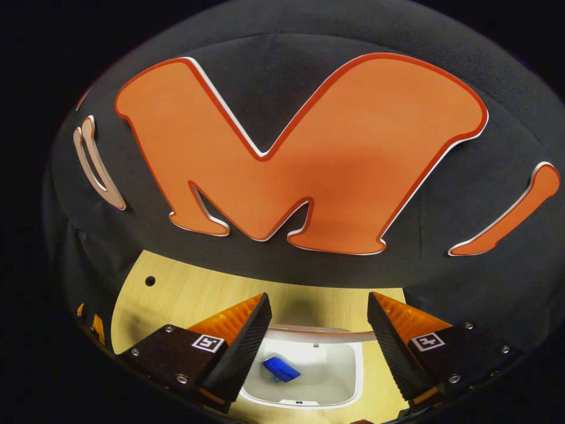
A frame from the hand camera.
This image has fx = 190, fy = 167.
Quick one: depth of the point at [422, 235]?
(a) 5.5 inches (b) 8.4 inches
b
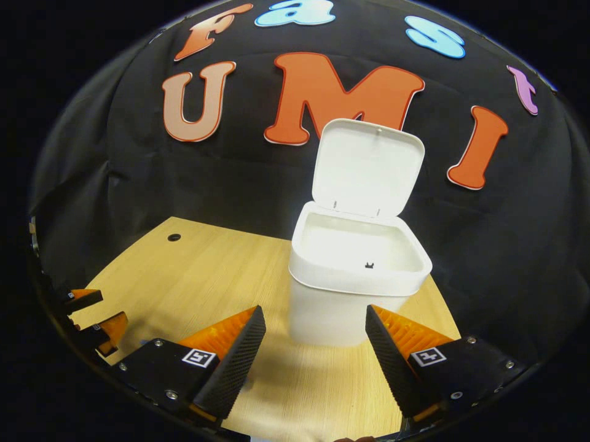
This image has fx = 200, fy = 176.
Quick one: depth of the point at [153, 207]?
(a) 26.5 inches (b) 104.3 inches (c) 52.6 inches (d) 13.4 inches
a
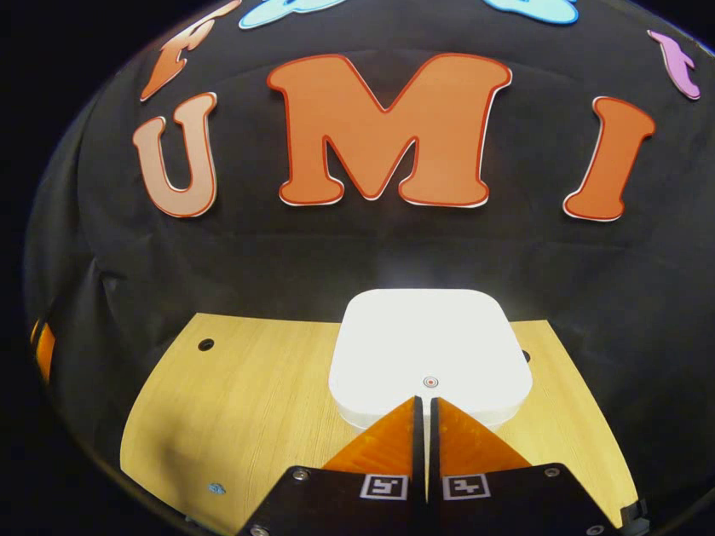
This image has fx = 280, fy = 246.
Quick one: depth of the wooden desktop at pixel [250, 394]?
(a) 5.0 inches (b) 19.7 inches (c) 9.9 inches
b
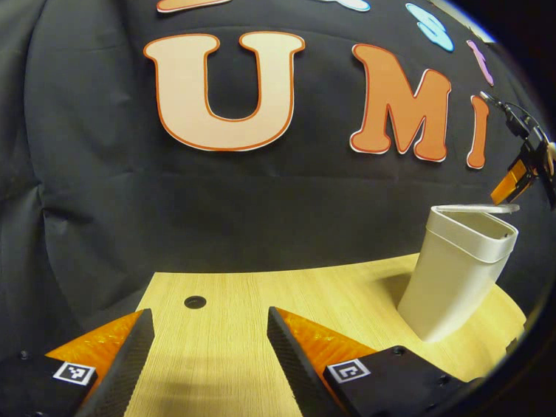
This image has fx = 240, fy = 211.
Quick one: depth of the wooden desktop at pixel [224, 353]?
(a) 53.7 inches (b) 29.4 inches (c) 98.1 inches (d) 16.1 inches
d
